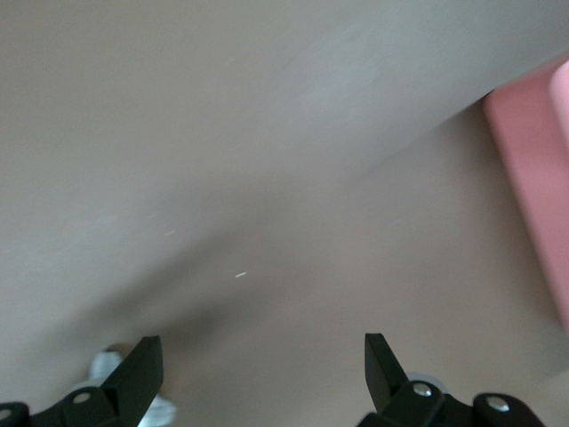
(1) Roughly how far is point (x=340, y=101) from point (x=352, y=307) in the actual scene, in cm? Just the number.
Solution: 21.6
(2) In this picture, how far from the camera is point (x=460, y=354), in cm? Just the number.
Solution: 39.3
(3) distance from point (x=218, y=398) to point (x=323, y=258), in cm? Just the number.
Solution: 20.6
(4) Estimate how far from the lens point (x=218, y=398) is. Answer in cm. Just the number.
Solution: 39.5
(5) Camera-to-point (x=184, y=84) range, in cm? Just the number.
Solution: 32.5
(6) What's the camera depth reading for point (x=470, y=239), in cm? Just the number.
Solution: 36.5
